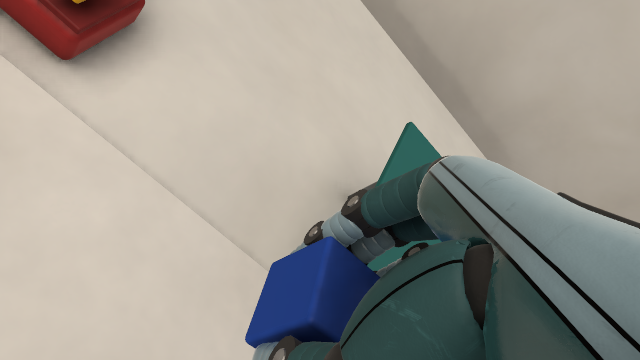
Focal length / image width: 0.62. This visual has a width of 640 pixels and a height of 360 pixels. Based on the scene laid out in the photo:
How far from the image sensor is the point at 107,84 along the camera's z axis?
0.391 m

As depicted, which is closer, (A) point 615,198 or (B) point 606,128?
(B) point 606,128

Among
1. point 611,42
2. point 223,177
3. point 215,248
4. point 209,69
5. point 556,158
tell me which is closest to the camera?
point 215,248

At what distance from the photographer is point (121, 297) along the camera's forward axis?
318 millimetres

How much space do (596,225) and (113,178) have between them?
1.199ft

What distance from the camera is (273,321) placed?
0.130 m

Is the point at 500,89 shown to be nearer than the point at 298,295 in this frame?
No

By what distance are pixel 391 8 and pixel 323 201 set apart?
72.4 cm

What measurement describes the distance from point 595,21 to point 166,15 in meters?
0.978

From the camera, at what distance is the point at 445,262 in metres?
0.078

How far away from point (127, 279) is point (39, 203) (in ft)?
0.287

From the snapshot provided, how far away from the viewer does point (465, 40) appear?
105.9 centimetres

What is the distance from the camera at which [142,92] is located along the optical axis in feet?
1.365

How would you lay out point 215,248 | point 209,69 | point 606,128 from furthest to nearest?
point 606,128, point 209,69, point 215,248

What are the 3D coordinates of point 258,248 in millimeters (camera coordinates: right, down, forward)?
(-68, 75, 439)

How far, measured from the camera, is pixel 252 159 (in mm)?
488

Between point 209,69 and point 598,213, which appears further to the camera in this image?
point 209,69

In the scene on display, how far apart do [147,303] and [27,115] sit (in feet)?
0.593

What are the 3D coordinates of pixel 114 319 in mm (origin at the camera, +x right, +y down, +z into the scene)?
(-158, 107, 308)

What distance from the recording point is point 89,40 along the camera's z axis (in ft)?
1.209

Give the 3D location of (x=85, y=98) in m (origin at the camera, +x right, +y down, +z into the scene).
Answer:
(-0.217, -0.075, 0.370)

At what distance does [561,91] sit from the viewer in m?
1.076

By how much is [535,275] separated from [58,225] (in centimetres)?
33.9
